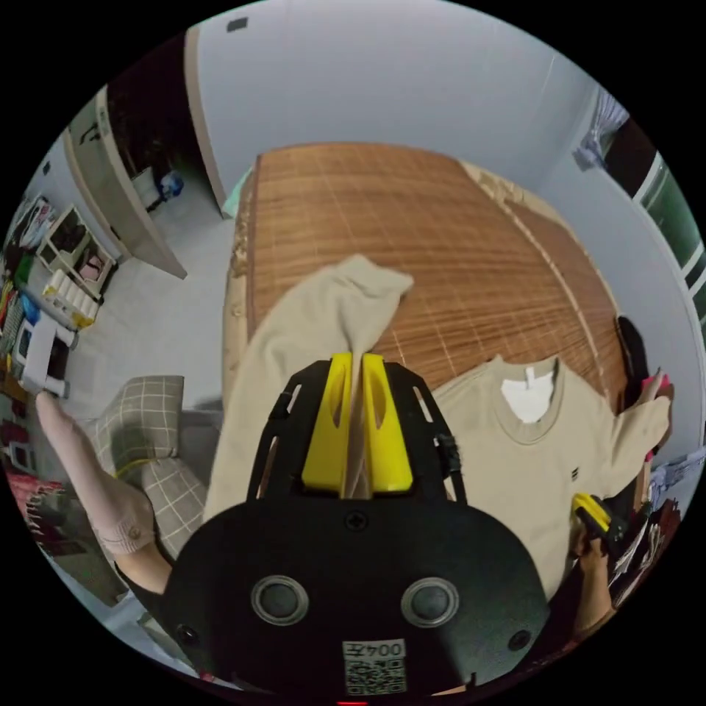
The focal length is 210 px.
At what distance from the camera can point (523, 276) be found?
38.9cm

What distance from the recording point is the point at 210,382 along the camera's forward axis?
2.762 feet

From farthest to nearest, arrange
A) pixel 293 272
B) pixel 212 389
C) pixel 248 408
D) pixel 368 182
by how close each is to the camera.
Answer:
1. pixel 212 389
2. pixel 368 182
3. pixel 293 272
4. pixel 248 408

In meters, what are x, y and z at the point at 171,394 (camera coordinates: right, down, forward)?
(-0.408, 0.074, 0.348)

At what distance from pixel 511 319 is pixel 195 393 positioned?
3.921ft

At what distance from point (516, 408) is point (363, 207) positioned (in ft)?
1.648

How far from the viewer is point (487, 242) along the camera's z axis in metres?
0.411

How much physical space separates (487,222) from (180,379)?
91.8 cm

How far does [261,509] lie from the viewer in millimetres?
47

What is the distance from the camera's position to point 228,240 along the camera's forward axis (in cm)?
110.3

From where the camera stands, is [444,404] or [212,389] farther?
[212,389]

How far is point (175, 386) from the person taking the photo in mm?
367

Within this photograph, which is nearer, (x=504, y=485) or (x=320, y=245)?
(x=504, y=485)

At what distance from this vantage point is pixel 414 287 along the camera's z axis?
326 mm

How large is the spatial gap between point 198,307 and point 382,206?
1082 mm

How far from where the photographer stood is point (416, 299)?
1.042 feet

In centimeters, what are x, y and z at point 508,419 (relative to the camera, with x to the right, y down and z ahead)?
(23.7, 9.1, 26.4)

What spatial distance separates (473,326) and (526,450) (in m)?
0.229

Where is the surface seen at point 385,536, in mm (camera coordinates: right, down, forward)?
(8, 46, 42)

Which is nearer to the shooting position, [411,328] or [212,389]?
[411,328]

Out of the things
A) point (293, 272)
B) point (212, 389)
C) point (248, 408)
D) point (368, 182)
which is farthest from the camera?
point (212, 389)

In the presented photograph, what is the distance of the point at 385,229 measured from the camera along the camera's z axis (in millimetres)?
371

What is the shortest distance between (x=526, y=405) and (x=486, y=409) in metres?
0.105
